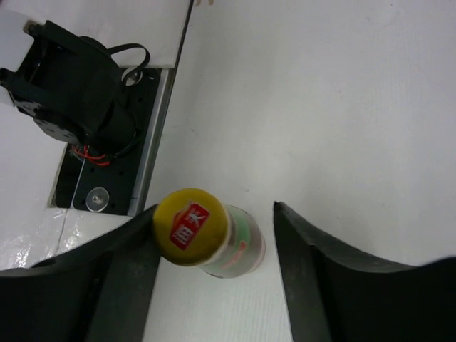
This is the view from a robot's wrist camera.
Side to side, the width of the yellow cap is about 0.034 m.
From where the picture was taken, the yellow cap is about 0.124 m away.
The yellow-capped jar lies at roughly 0.122 m from the camera.
